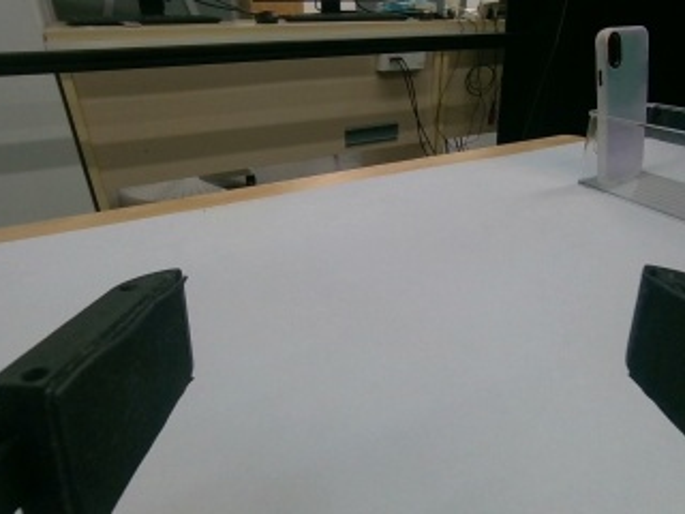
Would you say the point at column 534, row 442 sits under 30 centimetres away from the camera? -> Yes.
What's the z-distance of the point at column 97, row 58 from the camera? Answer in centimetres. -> 94.8 centimetres.
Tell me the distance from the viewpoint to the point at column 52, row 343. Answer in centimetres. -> About 6.6 centimetres from the camera.
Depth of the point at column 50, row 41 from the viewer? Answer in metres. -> The camera is 1.137 metres from the point at column 50, row 41.
